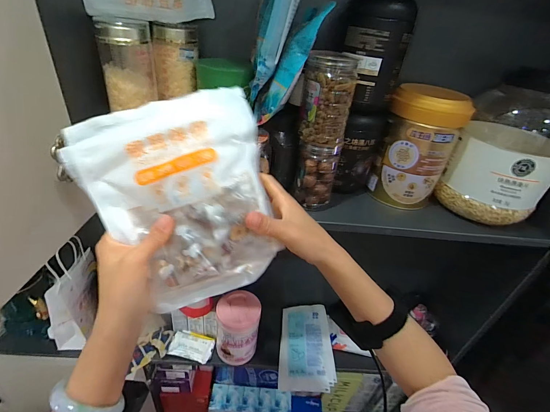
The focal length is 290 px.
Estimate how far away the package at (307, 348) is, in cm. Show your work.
Endpoints: (307, 305), (307, 392)
Actual size ≈ 23.1 cm
Apparent size = 392 - 305 = 87 px
Depth = focal length · actual size / apparent size = 290 · 23.1 / 87 = 77.0 cm
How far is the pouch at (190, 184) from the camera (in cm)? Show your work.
Endpoints: (145, 104), (206, 299)
Actual size ≈ 21.5 cm
Apparent size = √((206 - 145)² + (299 - 104)²) = 204 px
Depth = focal length · actual size / apparent size = 290 · 21.5 / 204 = 30.6 cm
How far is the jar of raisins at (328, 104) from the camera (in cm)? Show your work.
Endpoints: (333, 51), (322, 146)
Actual size ≈ 14.3 cm
Apparent size = √((333 - 322)² + (146 - 51)²) = 96 px
Depth = focal length · actual size / apparent size = 290 · 14.3 / 96 = 43.2 cm
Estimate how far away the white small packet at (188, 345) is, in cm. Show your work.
Endpoints: (171, 341), (212, 352)
Actual size ≈ 10.8 cm
Apparent size = √((212 - 171)² + (352 - 341)²) = 42 px
Depth = focal length · actual size / apparent size = 290 · 10.8 / 42 = 74.6 cm
